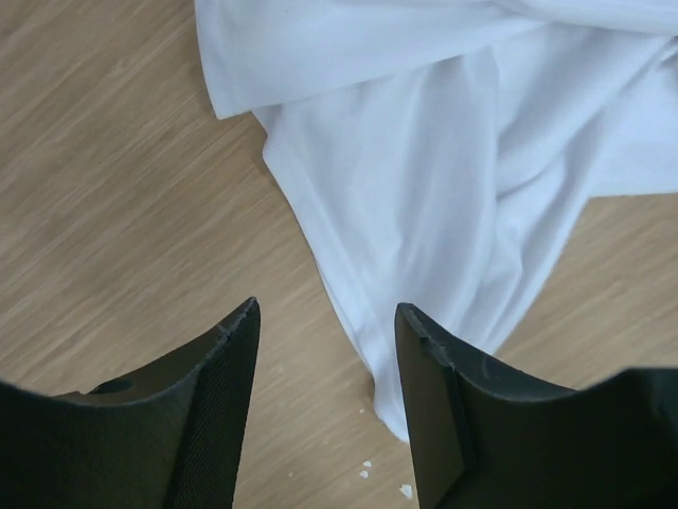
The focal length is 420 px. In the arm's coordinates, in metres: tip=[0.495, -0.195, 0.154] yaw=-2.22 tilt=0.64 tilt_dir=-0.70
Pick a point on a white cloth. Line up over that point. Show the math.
White cloth: pixel (446, 133)
Where the gripper would land: (324, 237)
Gap right in the image ≈ 0.078 m
Gap up in the image ≈ 0.068 m
Image right, in the arm's axes = (cos(yaw), sin(yaw)) = (cos(-2.22), sin(-2.22)) = (-0.605, -0.797)
Image up, in the arm's axes = (-sin(yaw), cos(yaw)) = (0.797, -0.605)
Move = gap right × image right + gap up × image up = 0.078 × (-0.605, -0.797) + 0.068 × (0.797, -0.605) = (0.007, -0.103) m
Goal = tip + move = (0.495, -0.195) + (0.007, -0.103) = (0.502, -0.298) m
Distance to move = √(0.007² + (-0.103)²) = 0.103 m
Lined up already (within 0.02 m)? 0.103 ≥ 0.02, so no
